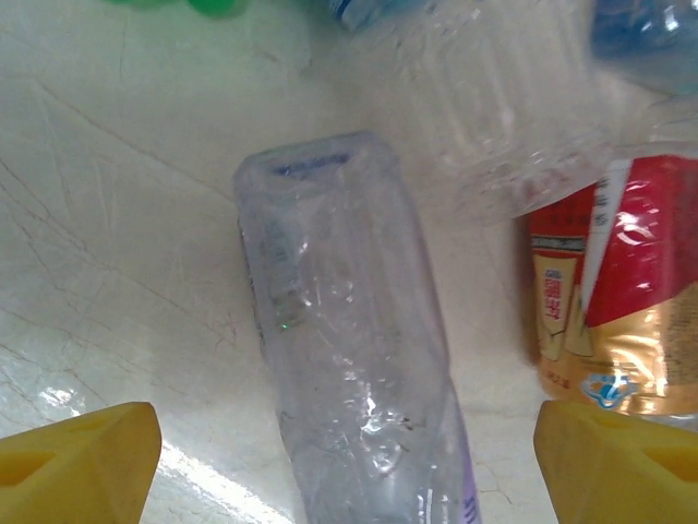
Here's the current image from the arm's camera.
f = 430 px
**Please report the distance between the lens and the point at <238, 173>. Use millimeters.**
137 mm.

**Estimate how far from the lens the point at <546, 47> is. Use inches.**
Roughly 7.2 in.

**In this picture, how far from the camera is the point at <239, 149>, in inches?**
Roughly 5.6 in.

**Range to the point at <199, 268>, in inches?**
Close to 5.5 in.

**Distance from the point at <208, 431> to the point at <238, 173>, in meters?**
~0.087 m

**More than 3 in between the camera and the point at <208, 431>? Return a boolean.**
true

